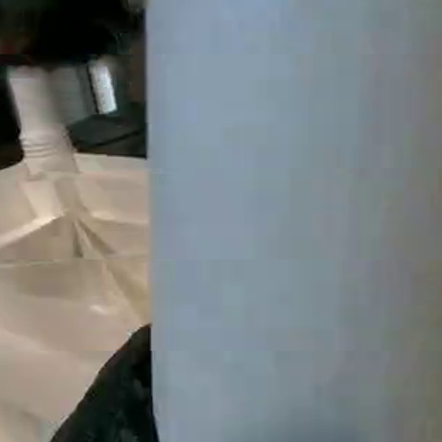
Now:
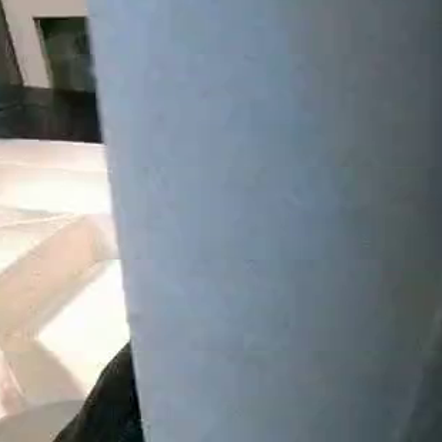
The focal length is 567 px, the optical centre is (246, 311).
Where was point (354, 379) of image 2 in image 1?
out of view
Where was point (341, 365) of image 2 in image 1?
out of view
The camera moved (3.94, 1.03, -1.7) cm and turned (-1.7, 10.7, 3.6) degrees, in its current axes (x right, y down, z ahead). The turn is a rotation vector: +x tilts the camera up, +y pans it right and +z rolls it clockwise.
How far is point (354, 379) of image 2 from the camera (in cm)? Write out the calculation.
In image 1: out of view, so can't triangulate
Estimated depth ~ 5.0 cm
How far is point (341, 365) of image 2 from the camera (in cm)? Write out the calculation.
In image 1: out of view, so can't triangulate
Estimated depth ~ 4.9 cm
